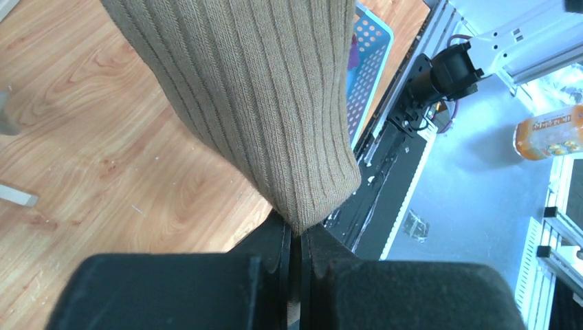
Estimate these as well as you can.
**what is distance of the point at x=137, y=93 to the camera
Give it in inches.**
15.5

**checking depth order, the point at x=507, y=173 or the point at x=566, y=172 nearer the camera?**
point at x=507, y=173

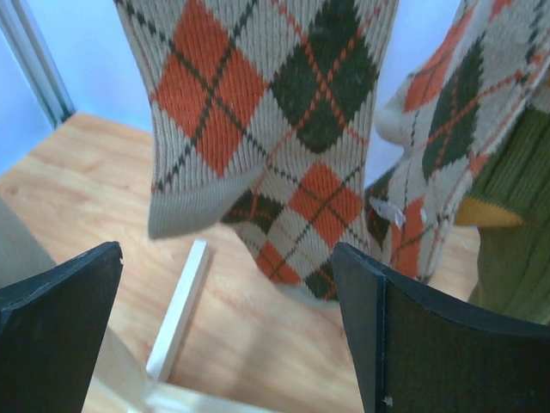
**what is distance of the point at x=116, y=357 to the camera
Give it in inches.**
7.5

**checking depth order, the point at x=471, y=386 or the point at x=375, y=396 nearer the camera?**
point at x=471, y=386

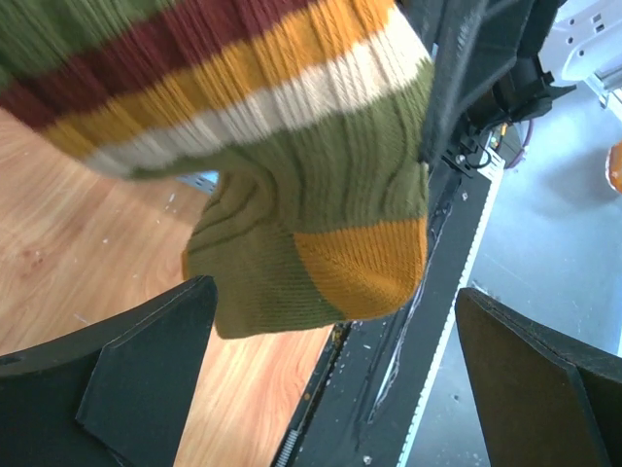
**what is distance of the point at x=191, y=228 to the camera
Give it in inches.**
16.3

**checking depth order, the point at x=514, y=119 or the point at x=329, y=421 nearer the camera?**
point at x=329, y=421

